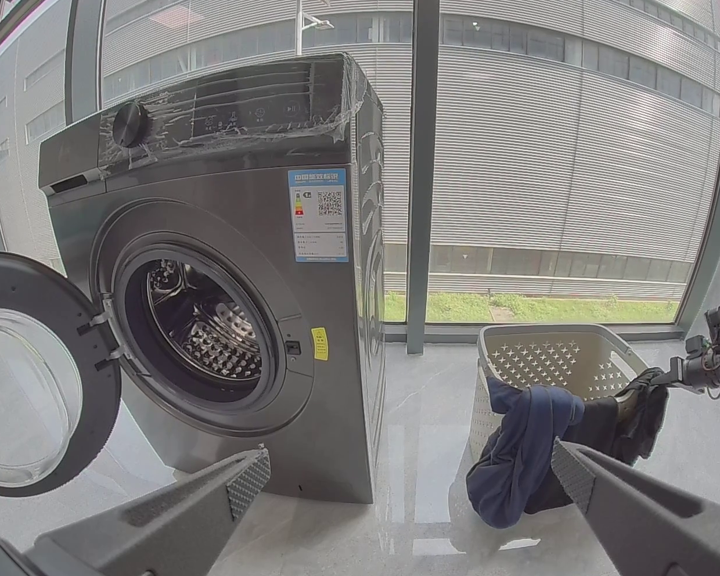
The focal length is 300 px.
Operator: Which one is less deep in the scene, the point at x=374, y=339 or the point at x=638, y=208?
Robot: point at x=374, y=339
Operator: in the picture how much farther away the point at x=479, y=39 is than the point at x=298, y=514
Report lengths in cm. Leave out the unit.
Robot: 19.0
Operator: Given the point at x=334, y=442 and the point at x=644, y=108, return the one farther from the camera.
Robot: point at x=644, y=108
